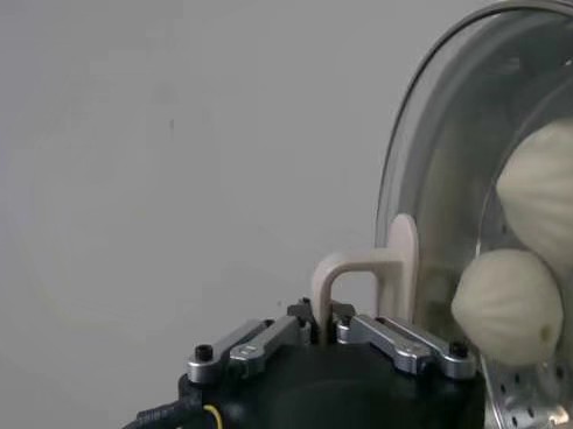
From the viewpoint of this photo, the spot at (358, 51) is 0.48 metres away.
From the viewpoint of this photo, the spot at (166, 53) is 0.48 metres away.
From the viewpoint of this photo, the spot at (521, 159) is 0.20 metres away.
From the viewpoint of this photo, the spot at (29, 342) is 0.51 metres away.
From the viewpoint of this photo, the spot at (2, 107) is 0.49 metres away.
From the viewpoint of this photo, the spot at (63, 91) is 0.49 metres away.
